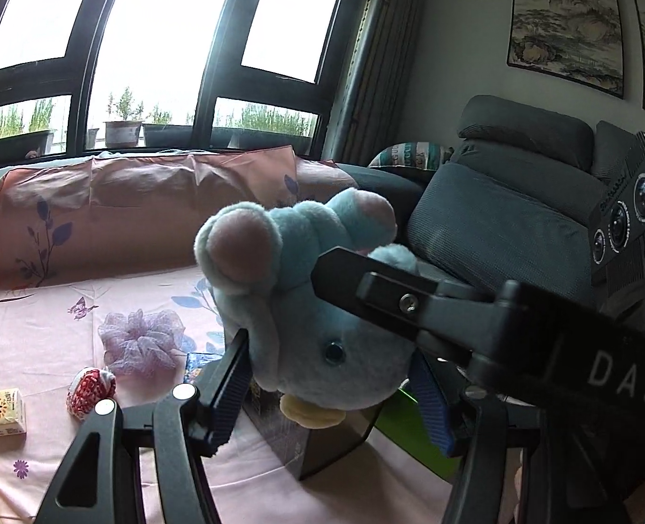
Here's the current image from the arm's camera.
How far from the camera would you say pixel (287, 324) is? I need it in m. about 0.101 meters
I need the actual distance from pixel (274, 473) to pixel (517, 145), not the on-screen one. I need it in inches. about 45.8 inches
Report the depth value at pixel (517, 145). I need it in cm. about 83.1 centimeters
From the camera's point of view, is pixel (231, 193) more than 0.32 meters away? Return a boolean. true
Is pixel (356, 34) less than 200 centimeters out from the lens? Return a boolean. true
